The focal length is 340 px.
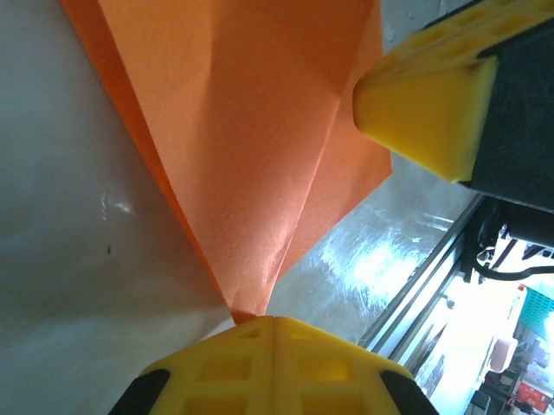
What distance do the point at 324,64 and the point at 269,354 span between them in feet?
0.23

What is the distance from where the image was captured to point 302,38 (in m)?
0.08

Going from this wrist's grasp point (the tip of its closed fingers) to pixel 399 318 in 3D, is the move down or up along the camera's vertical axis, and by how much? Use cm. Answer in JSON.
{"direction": "down", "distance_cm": 3.6}

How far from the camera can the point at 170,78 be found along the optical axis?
6.3 cm

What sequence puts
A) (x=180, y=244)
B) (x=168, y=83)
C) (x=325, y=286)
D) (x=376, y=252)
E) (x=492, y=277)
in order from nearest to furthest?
(x=168, y=83) < (x=180, y=244) < (x=325, y=286) < (x=376, y=252) < (x=492, y=277)

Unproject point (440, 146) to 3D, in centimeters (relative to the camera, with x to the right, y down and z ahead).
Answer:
(4.6, -1.7, 9.2)

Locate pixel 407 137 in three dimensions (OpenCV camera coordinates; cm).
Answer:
(4.0, -2.1, 9.9)

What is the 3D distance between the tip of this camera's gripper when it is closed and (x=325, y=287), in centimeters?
5.2

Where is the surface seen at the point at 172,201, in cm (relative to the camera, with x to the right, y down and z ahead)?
(-2.2, -0.2, 7.4)

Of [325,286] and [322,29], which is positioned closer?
[322,29]

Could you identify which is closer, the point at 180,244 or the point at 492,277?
the point at 180,244

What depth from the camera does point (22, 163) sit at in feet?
0.19

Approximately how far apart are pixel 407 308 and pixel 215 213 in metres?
0.19

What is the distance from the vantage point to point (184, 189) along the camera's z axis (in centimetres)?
7.1

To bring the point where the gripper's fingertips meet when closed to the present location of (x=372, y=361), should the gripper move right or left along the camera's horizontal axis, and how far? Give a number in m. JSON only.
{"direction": "right", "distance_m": 0.019}

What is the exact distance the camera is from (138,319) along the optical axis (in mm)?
81

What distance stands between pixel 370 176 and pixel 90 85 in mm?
107

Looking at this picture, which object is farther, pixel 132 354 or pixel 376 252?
pixel 376 252

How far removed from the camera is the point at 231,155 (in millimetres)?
76

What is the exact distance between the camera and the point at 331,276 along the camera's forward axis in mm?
143

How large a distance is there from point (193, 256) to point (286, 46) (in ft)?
0.18

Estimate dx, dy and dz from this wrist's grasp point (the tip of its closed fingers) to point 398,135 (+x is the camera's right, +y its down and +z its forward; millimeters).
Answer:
(37, -56, 7)

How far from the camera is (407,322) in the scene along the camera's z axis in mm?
236

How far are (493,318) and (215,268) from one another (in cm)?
62.3

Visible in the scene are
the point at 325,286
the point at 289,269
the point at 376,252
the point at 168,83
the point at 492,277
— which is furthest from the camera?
the point at 492,277

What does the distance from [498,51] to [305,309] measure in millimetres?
102

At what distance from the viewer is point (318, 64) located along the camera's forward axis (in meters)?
0.09
